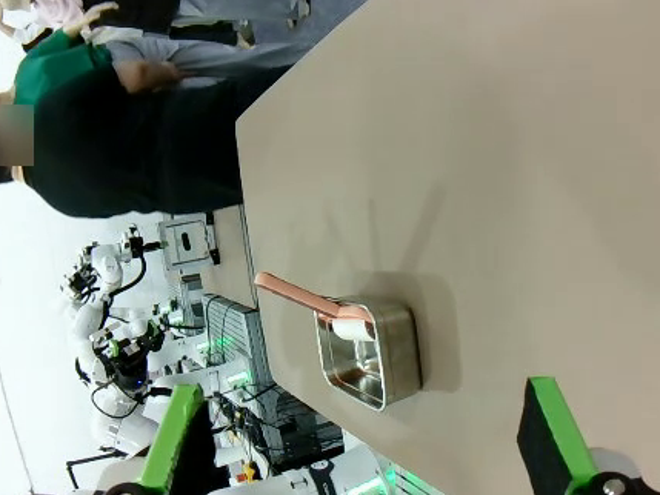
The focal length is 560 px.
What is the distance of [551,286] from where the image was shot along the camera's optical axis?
0.421 metres

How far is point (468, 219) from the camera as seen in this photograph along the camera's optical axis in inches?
20.10

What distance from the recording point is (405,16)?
0.555 metres

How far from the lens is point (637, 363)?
0.347 meters

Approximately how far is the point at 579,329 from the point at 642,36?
223 millimetres

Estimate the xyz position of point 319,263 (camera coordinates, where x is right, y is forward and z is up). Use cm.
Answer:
(-1.7, 86.4, -2.5)

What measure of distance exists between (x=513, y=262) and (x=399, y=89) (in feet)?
0.782

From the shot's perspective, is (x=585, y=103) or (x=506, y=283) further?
(x=506, y=283)

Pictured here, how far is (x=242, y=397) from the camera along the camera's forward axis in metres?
2.146

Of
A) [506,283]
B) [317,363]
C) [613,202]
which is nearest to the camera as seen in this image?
[613,202]

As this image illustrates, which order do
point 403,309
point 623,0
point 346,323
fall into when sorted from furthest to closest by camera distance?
point 346,323, point 403,309, point 623,0

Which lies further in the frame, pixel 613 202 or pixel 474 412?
pixel 474 412

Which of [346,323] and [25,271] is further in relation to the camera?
[25,271]

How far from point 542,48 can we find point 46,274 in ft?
14.253

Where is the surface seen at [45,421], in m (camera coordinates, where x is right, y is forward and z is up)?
(-2.278, 3.901, -1.362)

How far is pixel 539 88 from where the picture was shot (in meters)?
0.401

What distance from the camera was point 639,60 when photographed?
313 millimetres

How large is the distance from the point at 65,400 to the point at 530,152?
4.393 m

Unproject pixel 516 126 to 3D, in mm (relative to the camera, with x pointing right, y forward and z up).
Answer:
(151, 433, 100)

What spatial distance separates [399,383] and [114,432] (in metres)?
0.762

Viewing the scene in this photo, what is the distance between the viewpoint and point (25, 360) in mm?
3885

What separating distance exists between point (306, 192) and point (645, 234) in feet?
1.951

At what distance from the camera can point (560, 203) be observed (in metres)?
0.400
